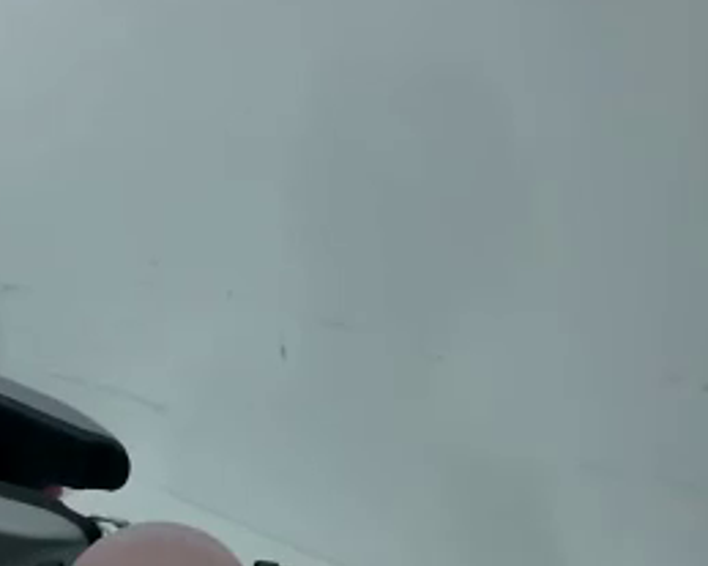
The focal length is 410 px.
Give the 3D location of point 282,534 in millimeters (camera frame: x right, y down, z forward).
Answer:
(-69, 314, 465)

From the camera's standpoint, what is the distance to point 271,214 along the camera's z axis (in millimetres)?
462

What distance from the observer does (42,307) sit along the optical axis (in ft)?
1.799

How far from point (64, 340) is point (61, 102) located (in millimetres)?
390

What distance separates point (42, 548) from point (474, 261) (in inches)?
15.97

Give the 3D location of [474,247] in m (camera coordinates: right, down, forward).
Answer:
(0.113, -0.034, 0.420)

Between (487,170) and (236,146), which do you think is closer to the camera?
(487,170)

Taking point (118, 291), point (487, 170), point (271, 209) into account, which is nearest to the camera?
point (487, 170)

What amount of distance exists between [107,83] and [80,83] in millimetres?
61

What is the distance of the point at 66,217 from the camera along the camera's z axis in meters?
0.529

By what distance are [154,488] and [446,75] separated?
2.066 feet

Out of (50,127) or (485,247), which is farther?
(50,127)

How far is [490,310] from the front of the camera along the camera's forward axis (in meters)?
0.417

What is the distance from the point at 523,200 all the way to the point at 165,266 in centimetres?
40.1

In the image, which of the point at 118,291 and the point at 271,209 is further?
the point at 118,291

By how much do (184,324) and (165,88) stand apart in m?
0.308

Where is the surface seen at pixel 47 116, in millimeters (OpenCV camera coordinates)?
(-453, -298, 532)

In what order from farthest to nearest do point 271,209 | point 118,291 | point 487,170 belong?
point 118,291 → point 271,209 → point 487,170

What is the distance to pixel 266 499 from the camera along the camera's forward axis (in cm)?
46.9

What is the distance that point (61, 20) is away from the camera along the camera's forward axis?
51.9 cm

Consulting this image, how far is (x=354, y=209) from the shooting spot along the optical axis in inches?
17.42

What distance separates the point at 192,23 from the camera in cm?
47.2

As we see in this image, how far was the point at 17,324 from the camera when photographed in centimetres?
56.6
